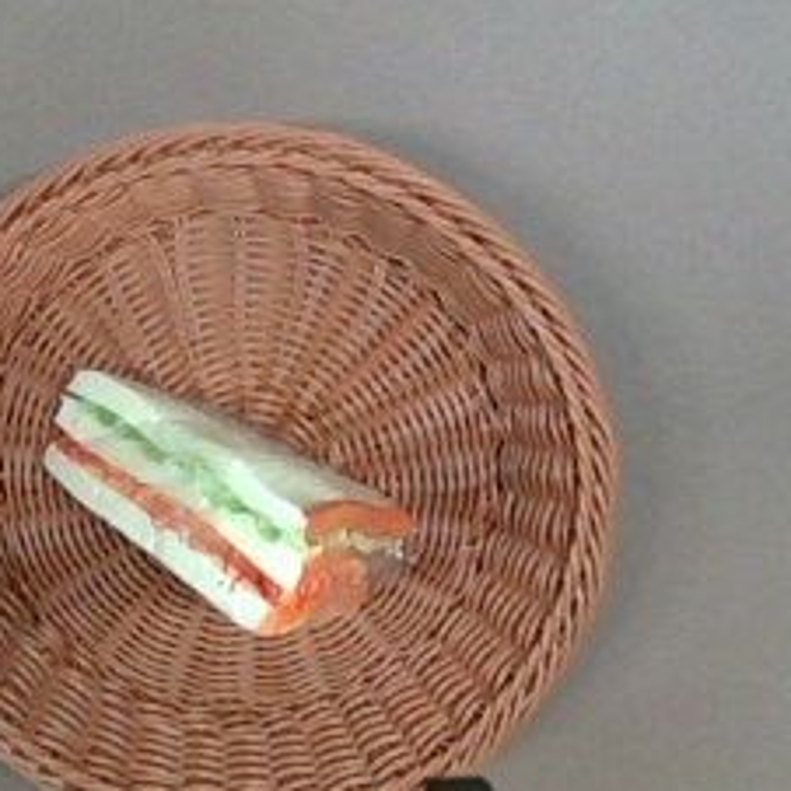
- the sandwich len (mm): 135
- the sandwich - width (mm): 62
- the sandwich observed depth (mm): 481
